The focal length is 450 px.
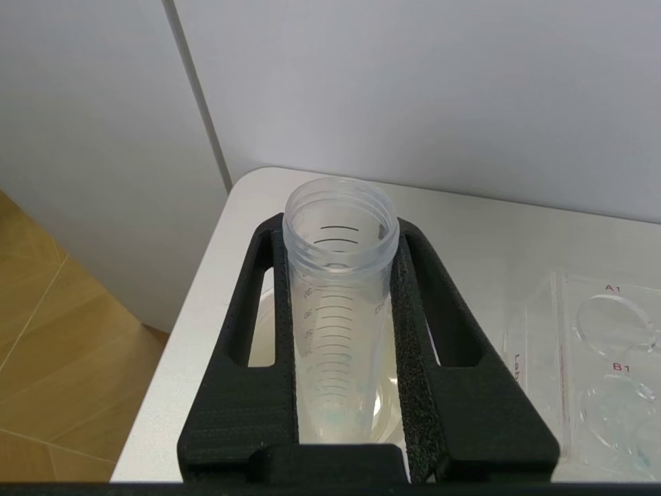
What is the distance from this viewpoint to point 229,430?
0.222 feet

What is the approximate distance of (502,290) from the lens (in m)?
0.298

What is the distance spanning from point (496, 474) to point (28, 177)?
2.150 feet

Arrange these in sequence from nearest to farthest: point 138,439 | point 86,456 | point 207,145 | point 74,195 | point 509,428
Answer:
point 509,428
point 138,439
point 207,145
point 74,195
point 86,456

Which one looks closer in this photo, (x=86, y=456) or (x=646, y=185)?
(x=646, y=185)

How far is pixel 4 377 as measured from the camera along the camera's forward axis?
1.100 m

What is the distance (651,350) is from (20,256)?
154.2 centimetres

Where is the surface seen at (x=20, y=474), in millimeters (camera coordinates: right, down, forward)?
(-723, 530, 980)

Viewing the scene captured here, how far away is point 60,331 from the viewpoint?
45.86 inches

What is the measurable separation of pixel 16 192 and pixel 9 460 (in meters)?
0.758

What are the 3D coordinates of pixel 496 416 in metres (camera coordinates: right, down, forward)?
(0.026, 0.026, 0.071)

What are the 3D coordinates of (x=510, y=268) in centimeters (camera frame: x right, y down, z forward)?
(12.0, 1.4, 30.7)

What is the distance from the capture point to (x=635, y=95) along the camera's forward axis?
0.244 meters

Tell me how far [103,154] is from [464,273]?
36.4cm

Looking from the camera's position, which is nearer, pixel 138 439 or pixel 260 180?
pixel 138 439

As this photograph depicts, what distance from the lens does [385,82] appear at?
0.874 ft

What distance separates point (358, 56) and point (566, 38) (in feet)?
0.343

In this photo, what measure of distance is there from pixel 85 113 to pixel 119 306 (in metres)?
0.941

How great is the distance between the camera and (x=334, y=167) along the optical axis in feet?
1.121

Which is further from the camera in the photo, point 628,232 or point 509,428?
point 628,232

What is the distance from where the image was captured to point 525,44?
23.0cm

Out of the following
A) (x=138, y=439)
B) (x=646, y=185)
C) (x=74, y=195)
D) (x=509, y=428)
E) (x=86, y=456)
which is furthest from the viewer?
(x=86, y=456)

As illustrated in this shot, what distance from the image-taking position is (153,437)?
249mm
